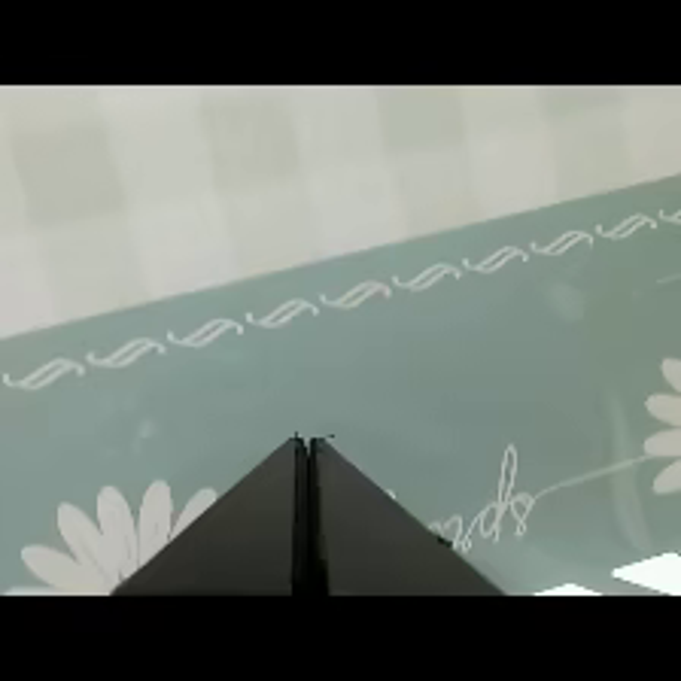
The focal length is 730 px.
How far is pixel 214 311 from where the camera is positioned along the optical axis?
318 mm

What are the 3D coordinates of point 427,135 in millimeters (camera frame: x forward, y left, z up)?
(328, -49, 98)

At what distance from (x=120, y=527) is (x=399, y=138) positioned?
0.21 meters

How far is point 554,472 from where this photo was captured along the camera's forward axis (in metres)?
0.36

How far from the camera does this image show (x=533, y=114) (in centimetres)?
33.7

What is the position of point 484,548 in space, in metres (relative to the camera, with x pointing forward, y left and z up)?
(0.356, -0.081, -0.096)

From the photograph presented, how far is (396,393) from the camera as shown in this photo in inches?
13.35

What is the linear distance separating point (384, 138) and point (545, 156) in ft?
0.26

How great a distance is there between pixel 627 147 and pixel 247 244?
189mm

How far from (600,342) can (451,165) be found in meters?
0.12

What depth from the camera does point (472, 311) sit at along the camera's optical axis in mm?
343

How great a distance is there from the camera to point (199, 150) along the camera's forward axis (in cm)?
30.8

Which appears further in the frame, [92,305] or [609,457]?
[609,457]

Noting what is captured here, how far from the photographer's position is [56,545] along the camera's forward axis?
1.028 ft

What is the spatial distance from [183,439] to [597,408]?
0.20 m

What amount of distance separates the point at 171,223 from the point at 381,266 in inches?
3.72

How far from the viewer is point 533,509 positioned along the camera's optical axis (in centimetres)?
35.9

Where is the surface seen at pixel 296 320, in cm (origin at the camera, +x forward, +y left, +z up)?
(32.6, 0.9, 1.4)

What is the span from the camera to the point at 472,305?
13.48 inches

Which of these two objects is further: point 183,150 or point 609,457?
point 609,457
